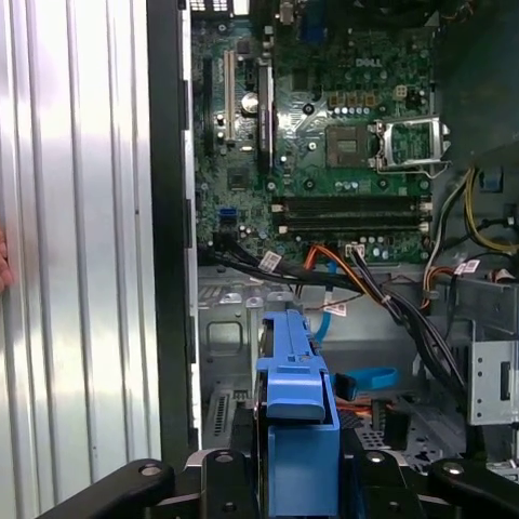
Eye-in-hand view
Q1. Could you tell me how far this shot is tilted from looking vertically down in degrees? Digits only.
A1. 3

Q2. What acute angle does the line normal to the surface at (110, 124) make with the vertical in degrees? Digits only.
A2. 0

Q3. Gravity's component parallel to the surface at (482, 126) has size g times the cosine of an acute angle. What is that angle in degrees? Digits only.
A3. 1

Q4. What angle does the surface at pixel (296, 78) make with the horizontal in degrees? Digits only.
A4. 2

